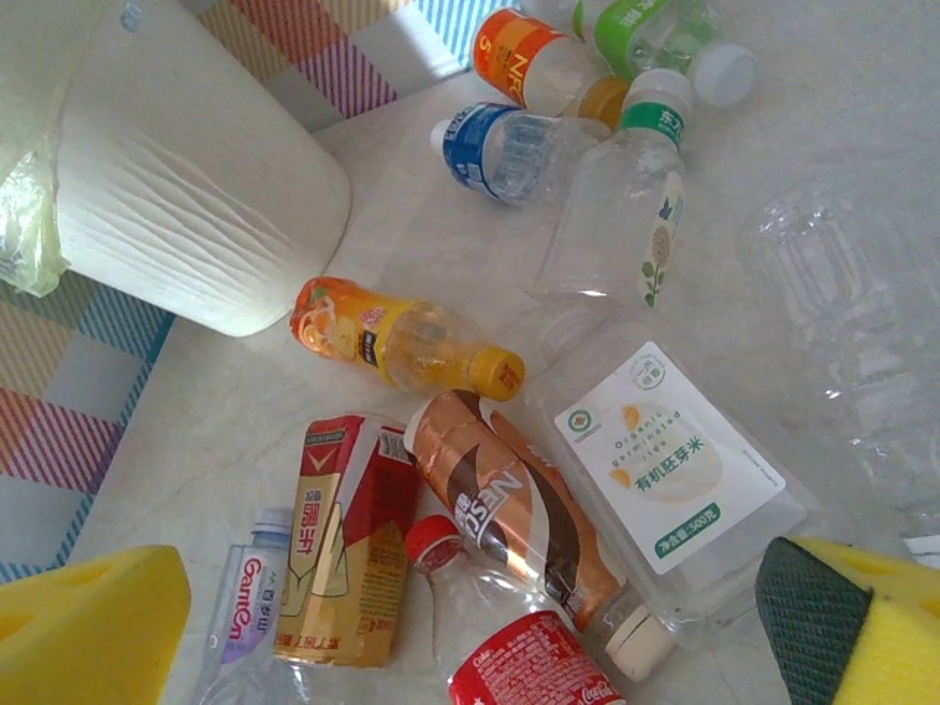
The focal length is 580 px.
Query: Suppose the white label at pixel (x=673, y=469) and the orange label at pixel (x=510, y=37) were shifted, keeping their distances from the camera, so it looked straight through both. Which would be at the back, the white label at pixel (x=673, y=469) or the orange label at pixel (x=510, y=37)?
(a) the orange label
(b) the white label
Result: a
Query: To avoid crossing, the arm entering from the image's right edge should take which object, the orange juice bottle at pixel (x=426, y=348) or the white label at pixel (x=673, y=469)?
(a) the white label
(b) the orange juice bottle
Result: a
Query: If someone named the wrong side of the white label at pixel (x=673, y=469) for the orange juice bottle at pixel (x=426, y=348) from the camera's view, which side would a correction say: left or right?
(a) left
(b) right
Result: a
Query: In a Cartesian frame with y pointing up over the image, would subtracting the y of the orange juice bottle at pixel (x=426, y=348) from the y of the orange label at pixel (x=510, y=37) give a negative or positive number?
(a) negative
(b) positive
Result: b
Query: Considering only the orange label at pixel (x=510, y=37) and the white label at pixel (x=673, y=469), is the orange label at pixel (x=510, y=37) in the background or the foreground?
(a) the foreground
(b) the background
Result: b
